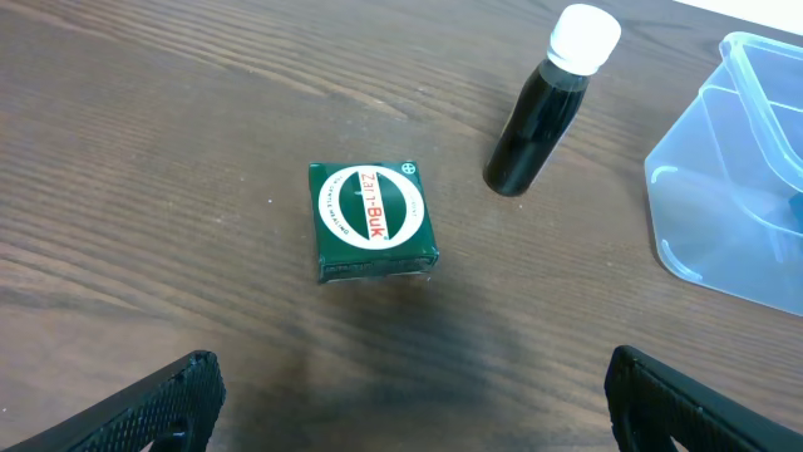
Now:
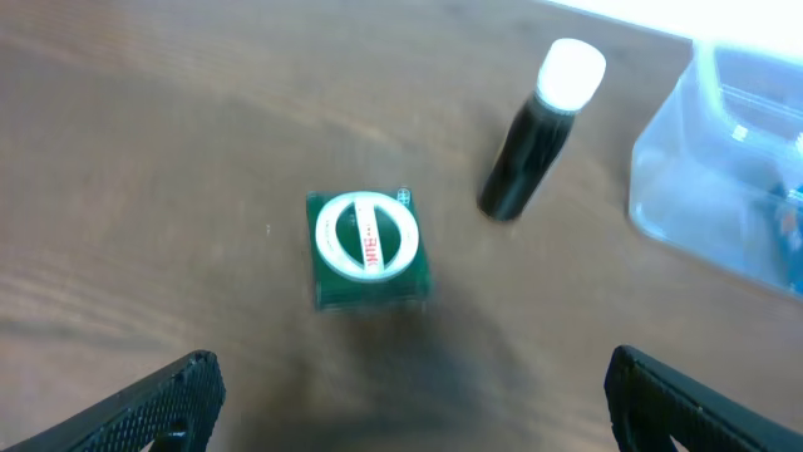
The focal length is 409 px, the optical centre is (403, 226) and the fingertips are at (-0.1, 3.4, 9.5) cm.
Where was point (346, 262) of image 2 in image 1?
[350, 231]
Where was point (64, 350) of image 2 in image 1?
[65, 322]
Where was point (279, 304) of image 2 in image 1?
[280, 276]
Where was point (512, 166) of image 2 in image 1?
[521, 135]
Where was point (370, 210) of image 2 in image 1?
[374, 180]
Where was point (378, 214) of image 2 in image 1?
[382, 184]
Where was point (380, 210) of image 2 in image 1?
[384, 180]
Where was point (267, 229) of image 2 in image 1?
[269, 200]
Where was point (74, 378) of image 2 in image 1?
[76, 349]
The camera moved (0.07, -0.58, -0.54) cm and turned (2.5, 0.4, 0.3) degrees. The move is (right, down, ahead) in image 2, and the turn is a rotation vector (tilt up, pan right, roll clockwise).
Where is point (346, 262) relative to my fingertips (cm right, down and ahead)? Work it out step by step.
Match in image 1: (350, 231)
Lens distortion: small, but the point shifts too little to triangulate reliably
Depth ≈ 21.0 cm
Right of the camera = (x − centre x) × depth ÷ focal length = (346 − 403) × 21.0 ÷ 409 = -2.9 cm
Down from the camera = (y − centre y) × depth ÷ focal length = (262 − 226) × 21.0 ÷ 409 = 1.8 cm
From the fingertips = (right, down, depth) − fingertips = (-2.9, 1.8, 21.0) − (-0.1, 3.4, 9.5) = (-2.8, -1.6, 11.5) cm
If I closed now, would that point be between the fingertips? no
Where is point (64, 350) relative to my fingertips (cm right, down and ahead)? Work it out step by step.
Match in image 1: (65, 322)
Lens distortion: small
Corrected for the turn = (65, 322) rotated by (-2.5, -0.4, -0.3) degrees = (57, 343)
Disparity in x = 57 − 64 = -7 px, too small to triangulate
Depth ≈ 18.6 cm
Right of the camera ≈ -15.7 cm
Down from the camera ≈ 5.7 cm
From the fingertips = (right, down, depth) − fingertips = (-15.7, 5.7, 18.6) − (-0.1, 3.4, 9.5) = (-15.6, 2.3, 9.1) cm
If I closed now, would that point be between the fingertips? no
